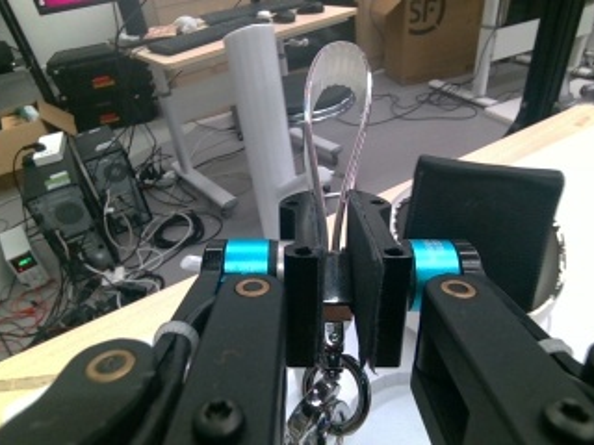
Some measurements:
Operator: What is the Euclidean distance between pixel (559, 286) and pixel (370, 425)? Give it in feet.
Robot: ~0.5 ft.
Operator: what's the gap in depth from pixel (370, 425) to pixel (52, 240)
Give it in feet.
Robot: ~3.4 ft.
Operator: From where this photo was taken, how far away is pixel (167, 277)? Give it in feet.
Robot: ~4.5 ft.
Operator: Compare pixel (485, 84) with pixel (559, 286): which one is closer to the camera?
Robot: Pixel (559, 286).
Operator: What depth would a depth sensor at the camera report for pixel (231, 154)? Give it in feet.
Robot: ~6.8 ft.
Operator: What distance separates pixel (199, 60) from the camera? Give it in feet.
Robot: ~4.0 ft.
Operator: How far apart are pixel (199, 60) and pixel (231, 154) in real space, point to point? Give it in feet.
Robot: ~2.9 ft.
